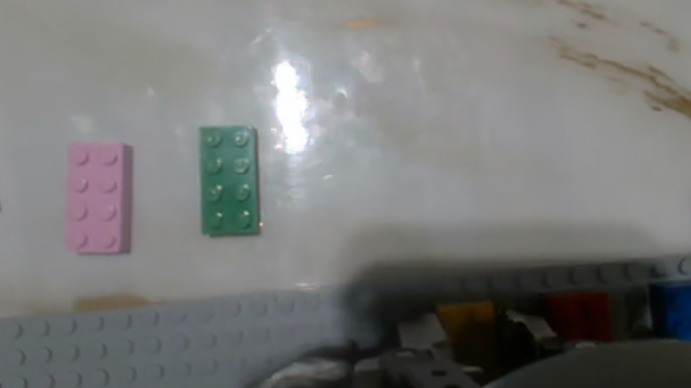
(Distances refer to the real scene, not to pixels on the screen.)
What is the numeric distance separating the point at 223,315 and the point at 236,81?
0.234 ft

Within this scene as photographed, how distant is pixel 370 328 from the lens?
0.720 feet

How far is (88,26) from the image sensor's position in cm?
22.0

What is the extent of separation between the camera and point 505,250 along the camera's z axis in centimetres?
22.2

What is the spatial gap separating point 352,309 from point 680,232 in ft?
0.341

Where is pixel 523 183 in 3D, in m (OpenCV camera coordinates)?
(0.055, -0.003, 0.223)

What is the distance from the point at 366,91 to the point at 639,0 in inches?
3.53

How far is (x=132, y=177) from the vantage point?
22.0cm

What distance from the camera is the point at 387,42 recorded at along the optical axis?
22.2 cm

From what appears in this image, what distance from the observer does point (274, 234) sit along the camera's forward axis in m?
0.221

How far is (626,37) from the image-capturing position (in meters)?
0.224

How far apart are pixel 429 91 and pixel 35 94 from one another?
0.394ft

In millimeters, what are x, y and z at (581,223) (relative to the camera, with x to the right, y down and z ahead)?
(73, 9, 223)

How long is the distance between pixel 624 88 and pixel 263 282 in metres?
0.127

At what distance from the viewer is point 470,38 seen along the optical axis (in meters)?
0.223

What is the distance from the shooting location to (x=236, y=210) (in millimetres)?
213

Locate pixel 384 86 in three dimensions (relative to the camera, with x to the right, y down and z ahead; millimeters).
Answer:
(12, -33, 222)

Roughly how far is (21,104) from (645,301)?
0.199 meters
